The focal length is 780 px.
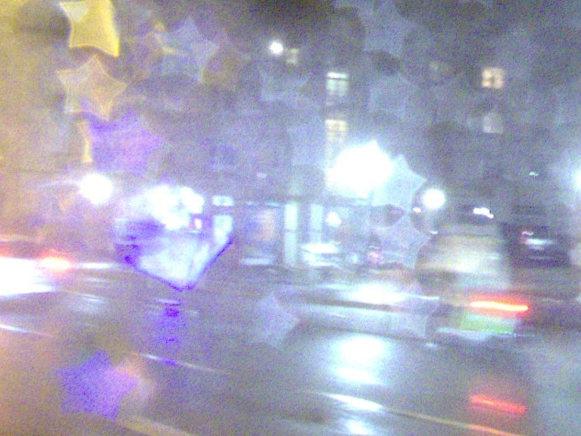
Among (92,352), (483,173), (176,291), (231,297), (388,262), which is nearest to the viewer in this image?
(92,352)

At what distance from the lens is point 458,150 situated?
5032 cm

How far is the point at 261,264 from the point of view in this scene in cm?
2487

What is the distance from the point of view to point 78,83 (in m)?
54.3

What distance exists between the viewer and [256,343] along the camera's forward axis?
13.1m

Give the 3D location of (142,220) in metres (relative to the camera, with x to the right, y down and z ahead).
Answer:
(-7.86, 0.15, 45.54)

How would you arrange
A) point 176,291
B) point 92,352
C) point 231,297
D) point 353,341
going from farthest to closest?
point 176,291, point 231,297, point 353,341, point 92,352

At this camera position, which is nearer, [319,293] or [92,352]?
[92,352]

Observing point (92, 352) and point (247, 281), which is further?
point (247, 281)

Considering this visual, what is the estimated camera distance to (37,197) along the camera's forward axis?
53.0m

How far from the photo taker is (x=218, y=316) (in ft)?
61.3

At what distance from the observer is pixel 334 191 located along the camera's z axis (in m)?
48.6

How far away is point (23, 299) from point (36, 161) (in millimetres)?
38936

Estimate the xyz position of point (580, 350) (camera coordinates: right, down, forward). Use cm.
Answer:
(424, 190, 1095)

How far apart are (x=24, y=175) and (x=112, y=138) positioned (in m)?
6.91

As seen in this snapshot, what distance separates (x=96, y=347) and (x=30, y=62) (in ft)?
146

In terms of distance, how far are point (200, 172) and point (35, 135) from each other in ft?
42.0

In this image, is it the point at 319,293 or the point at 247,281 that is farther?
the point at 247,281

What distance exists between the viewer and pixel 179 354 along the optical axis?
37.5ft

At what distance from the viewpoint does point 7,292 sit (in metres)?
15.9

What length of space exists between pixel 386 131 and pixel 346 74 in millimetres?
4198

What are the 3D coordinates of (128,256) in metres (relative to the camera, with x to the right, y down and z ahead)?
(-7.27, 1.71, 38.67)

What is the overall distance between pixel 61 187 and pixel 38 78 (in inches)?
268
